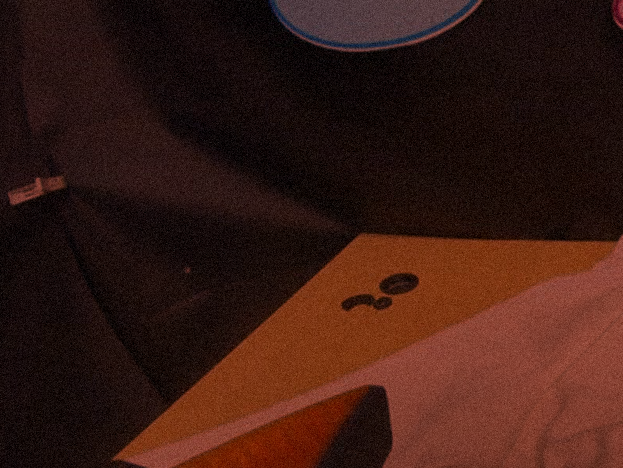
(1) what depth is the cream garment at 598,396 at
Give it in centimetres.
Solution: 36.5
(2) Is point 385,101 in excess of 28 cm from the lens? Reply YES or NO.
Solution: YES
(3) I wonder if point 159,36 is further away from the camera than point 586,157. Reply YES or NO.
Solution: YES
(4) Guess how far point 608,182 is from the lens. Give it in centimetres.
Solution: 51.5
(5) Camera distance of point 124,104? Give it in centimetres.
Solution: 79.2
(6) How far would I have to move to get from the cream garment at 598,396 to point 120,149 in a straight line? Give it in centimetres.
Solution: 78.2
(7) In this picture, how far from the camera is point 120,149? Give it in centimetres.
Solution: 80.4
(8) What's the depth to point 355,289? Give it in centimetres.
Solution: 69.2
